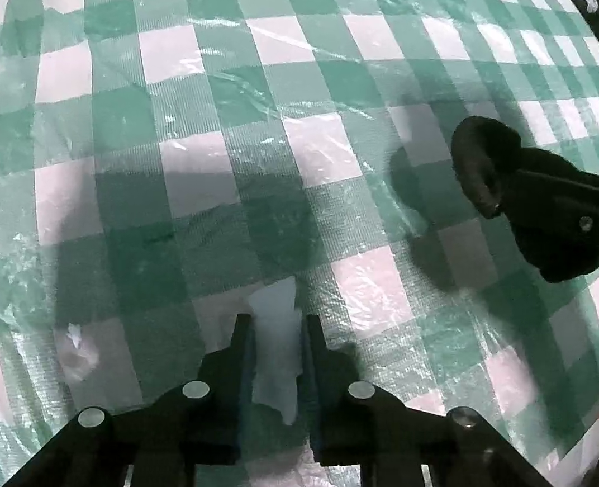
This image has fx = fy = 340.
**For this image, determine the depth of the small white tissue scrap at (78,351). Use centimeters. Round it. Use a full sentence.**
The distance from the camera to the small white tissue scrap at (78,351) is 11 centimeters.

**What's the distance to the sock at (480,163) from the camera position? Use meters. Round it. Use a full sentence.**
The estimated depth of the sock at (480,163) from the camera is 0.11 meters.

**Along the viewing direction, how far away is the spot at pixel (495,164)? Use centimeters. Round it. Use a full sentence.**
Along the camera's viewing axis, the spot at pixel (495,164) is 11 centimeters out.

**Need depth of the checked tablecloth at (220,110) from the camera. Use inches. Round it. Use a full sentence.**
The distance from the camera to the checked tablecloth at (220,110) is 6 inches.

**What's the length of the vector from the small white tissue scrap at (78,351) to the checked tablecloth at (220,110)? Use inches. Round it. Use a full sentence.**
The vector from the small white tissue scrap at (78,351) to the checked tablecloth at (220,110) has a length of 5 inches.

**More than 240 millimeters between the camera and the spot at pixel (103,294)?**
no

